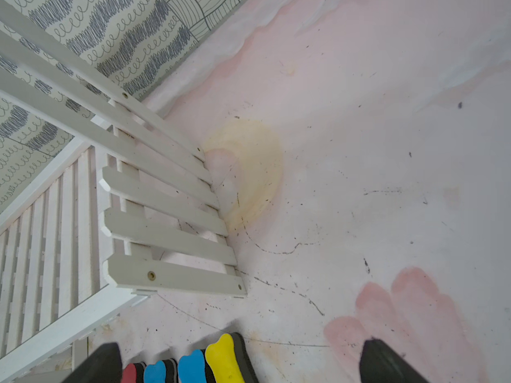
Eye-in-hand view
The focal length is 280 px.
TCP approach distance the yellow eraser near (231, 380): 10.0 centimeters
